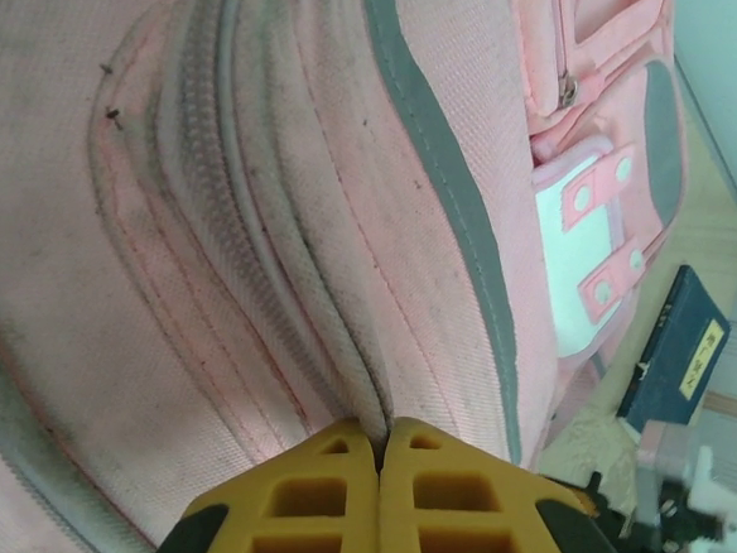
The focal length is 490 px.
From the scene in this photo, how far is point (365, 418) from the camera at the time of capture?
0.289ft

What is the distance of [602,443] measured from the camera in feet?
1.530

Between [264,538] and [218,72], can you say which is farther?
[218,72]

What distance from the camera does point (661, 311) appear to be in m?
0.504

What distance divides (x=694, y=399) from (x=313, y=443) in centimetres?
61.3

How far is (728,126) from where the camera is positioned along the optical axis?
1.943 ft

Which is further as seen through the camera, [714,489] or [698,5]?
[698,5]

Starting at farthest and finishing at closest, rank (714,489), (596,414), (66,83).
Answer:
(596,414)
(714,489)
(66,83)

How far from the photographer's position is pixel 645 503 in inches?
9.11

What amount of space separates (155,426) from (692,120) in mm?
563

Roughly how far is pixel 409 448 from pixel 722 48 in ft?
1.969

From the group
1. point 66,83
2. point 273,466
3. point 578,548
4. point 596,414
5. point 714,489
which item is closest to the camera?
point 578,548

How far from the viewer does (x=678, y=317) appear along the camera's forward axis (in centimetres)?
50.8

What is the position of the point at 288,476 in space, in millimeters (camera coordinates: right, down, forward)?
(-12, 29, 73)

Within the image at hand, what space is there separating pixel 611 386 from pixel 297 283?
0.456 metres

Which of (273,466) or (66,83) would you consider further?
(66,83)

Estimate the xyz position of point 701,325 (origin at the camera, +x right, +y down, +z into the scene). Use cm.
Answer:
(36.8, 5.4, 53.7)

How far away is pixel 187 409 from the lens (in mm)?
106

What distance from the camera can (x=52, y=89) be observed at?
3.78 inches

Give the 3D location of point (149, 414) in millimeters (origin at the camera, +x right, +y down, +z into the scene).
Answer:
(-47, 30, 107)

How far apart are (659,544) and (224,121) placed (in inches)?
10.55

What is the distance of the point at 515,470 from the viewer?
7.1cm
